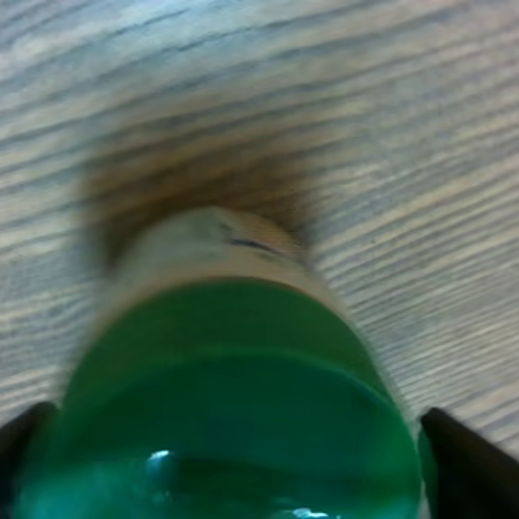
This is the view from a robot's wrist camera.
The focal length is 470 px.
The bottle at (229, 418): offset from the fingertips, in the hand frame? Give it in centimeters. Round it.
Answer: The bottle at (229, 418) is 0 centimeters to the left, 2 centimeters up and 2 centimeters back.
